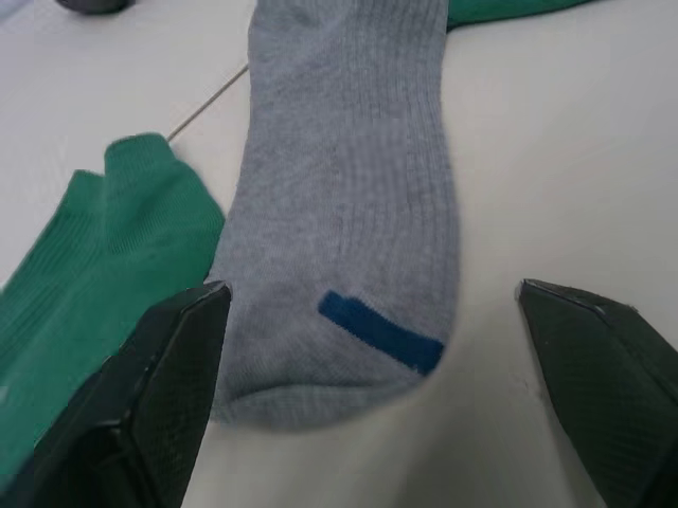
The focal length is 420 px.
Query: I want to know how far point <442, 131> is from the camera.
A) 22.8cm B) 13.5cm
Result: B)
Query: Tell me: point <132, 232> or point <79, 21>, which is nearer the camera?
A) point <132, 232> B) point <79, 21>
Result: A)
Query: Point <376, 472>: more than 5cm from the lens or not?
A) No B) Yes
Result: B)
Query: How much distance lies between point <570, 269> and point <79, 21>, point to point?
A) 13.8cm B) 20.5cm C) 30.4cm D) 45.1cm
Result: D)
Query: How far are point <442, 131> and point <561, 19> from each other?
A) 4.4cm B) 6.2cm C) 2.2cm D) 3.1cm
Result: B)
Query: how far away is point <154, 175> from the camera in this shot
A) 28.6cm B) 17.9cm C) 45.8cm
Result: B)
